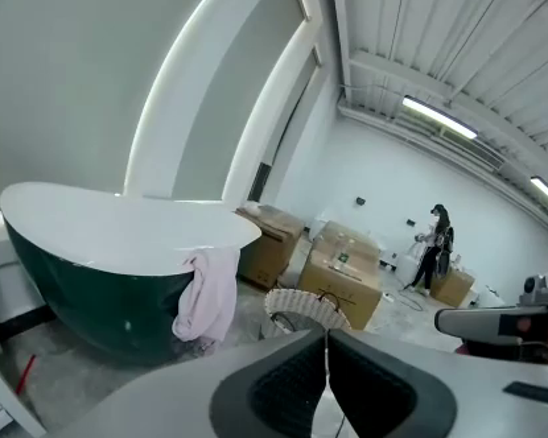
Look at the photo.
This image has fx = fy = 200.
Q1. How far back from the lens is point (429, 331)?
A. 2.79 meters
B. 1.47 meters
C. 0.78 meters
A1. B

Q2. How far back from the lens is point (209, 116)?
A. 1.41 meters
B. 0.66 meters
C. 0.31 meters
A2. A

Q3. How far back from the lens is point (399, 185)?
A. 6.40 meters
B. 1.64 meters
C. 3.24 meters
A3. C

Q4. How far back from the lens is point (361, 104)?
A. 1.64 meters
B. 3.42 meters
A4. B

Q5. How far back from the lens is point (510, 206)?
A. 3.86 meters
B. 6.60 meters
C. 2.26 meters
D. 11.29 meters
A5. C

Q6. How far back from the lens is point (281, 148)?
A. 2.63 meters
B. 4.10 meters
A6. A

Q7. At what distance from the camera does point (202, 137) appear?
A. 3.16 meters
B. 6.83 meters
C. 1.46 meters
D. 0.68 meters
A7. C

